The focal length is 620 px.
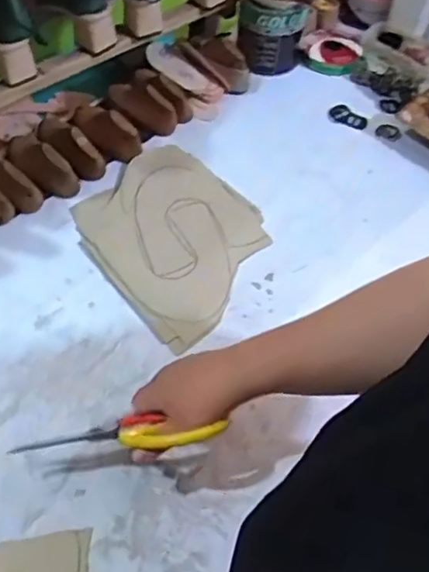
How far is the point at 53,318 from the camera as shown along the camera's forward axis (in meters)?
0.737

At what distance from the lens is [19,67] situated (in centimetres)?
79.5

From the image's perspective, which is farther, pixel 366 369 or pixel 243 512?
pixel 243 512

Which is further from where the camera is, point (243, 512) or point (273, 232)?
point (273, 232)

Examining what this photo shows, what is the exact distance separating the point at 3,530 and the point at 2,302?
0.258m

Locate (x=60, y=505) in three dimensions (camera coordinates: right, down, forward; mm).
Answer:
(-154, 219, 629)

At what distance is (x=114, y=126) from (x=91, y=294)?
10.38 inches

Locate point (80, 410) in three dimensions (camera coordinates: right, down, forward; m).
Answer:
(-0.149, 0.136, 0.689)

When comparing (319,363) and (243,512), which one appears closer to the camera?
(319,363)

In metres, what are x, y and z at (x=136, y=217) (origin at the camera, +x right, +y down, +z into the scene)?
(-0.103, -0.092, 0.815)

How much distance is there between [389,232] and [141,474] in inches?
17.85

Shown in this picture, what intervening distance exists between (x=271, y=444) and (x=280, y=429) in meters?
0.018

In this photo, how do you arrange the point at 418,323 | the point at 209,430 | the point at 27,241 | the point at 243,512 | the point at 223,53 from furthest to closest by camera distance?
the point at 223,53, the point at 27,241, the point at 243,512, the point at 209,430, the point at 418,323

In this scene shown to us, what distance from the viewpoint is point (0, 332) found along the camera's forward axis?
28.56 inches

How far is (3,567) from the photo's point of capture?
23.18 inches

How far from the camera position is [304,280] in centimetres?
79.7

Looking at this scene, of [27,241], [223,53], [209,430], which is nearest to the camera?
[209,430]

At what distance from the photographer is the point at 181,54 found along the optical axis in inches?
39.21

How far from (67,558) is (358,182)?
0.602 m

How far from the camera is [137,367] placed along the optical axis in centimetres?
71.6

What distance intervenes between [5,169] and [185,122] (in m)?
0.285

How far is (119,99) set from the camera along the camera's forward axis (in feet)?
3.021

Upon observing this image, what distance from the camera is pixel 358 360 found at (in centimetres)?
53.1
